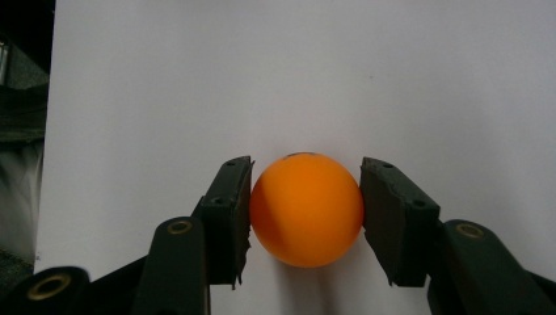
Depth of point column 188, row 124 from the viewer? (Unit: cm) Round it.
Around 14 cm.
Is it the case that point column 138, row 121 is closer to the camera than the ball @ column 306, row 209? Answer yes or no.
No.
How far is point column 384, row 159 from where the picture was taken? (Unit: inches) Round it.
Around 5 in.
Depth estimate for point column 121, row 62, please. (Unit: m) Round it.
Around 0.16 m.
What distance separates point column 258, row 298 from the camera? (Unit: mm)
Around 116 mm.
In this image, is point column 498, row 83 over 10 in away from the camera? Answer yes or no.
No.
